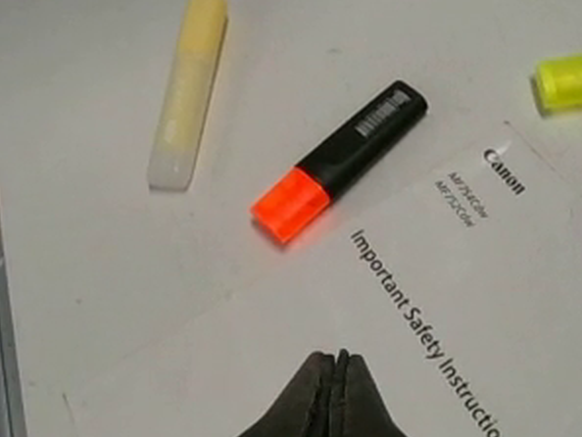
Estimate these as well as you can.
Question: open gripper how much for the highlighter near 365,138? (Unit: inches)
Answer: About 1.0 inches

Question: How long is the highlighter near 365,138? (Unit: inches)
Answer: About 4.2 inches

